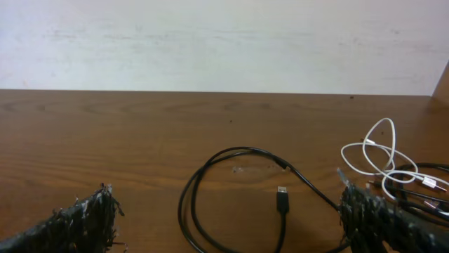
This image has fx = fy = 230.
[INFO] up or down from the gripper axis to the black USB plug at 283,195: down
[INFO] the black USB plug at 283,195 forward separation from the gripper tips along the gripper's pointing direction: 17cm
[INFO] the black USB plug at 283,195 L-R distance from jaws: 8cm right
